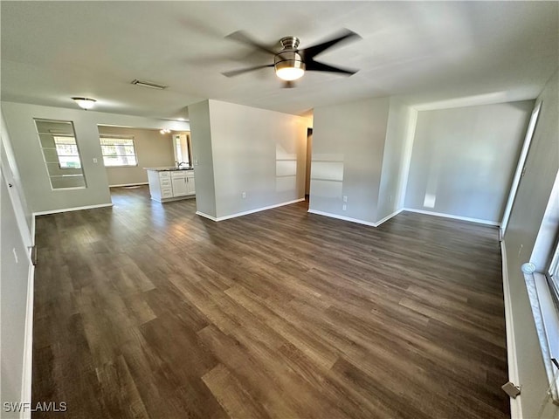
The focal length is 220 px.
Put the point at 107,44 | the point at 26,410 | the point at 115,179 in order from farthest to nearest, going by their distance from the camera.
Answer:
1. the point at 115,179
2. the point at 107,44
3. the point at 26,410

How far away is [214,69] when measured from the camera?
8.59 ft

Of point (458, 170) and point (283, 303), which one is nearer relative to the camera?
point (283, 303)

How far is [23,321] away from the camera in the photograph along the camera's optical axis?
5.50 ft

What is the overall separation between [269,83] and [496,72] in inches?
111

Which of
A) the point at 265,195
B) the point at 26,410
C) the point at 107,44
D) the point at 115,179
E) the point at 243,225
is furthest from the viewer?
the point at 115,179

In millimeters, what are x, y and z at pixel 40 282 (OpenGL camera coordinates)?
(-2708, -827, -2438)

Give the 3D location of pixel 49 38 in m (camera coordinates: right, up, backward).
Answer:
(-2.07, 1.53, -1.93)

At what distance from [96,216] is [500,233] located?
8.52 m

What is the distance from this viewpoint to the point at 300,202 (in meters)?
6.53

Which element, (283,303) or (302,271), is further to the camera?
(302,271)

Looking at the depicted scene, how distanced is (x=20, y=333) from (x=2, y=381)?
2.42ft

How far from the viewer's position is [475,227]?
4.46 meters

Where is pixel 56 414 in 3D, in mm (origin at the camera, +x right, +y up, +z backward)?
(-1274, -1169, -1228)

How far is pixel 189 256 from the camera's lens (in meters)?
3.10

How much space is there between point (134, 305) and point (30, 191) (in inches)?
201

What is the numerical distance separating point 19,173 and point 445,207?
9403mm

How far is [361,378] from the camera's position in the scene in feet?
4.74

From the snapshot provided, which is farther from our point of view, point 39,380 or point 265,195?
point 265,195

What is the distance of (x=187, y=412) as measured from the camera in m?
1.24

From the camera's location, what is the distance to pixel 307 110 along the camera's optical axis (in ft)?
16.7

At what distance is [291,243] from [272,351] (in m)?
2.00

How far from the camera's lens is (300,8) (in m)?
1.52
